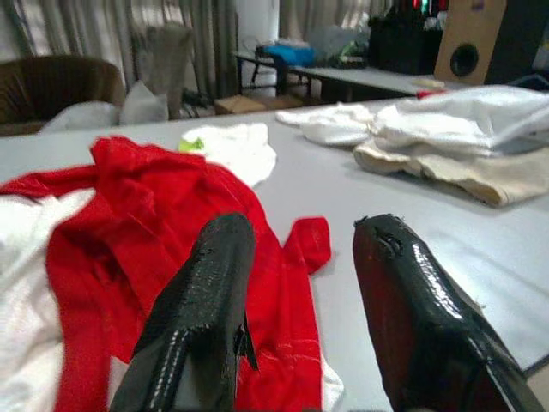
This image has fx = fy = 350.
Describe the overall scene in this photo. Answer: Two black gripper fingers reach over a pale grey table with fabric items lying on it, including a red one, white ones and a beige one. Behind the table are a brown chair, curtains and another table with assorted items on it.
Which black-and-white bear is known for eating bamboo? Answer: The giant panda
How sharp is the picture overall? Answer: Somewhat soft and blurry
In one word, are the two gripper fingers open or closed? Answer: Open
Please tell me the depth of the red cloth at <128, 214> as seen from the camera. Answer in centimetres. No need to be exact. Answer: 25 cm
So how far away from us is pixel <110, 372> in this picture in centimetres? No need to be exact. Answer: 18 cm
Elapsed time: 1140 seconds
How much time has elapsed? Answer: 1140 seconds
